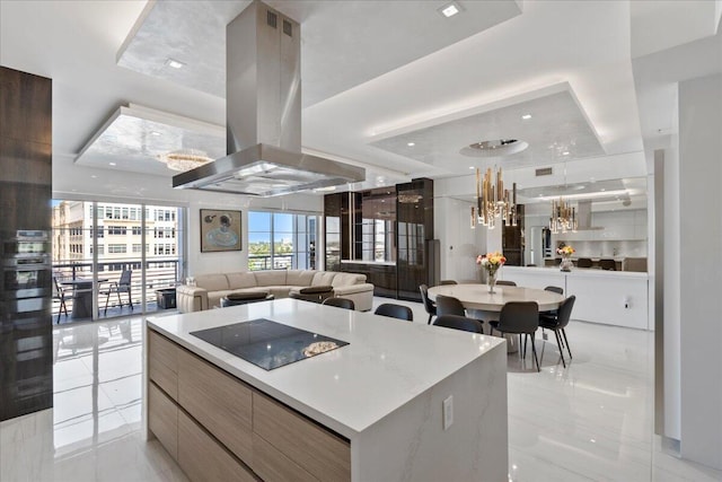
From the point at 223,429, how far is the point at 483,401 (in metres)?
1.29

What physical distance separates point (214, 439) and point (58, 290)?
21.4 feet

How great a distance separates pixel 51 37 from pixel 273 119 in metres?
2.01

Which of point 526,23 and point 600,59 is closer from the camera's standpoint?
point 526,23

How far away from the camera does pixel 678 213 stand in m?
2.35

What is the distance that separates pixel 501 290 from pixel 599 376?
57.8 inches

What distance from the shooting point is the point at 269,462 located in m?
1.41

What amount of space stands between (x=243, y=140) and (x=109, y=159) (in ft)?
17.1

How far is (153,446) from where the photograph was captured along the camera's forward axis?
8.15 ft

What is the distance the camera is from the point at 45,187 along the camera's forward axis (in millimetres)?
3076

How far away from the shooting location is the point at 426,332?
220 cm

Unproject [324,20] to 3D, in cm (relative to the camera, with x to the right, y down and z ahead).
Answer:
(-21, -127, 201)

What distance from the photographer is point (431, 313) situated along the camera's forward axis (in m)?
4.73

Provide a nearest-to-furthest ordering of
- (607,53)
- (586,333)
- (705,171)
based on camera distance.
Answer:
1. (705,171)
2. (607,53)
3. (586,333)

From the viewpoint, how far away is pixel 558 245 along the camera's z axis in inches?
276

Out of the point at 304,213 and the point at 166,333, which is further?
the point at 304,213

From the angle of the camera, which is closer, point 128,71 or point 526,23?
point 526,23

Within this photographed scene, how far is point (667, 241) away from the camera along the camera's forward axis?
2.47m

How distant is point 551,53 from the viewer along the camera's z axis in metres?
2.77

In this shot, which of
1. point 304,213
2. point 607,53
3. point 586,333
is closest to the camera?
point 607,53

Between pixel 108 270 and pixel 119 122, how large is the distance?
13.4 ft

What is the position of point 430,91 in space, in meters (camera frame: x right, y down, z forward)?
(0.71, -1.52, 3.54)

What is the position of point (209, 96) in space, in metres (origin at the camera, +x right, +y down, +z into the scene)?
(-1.58, -1.50, 3.61)
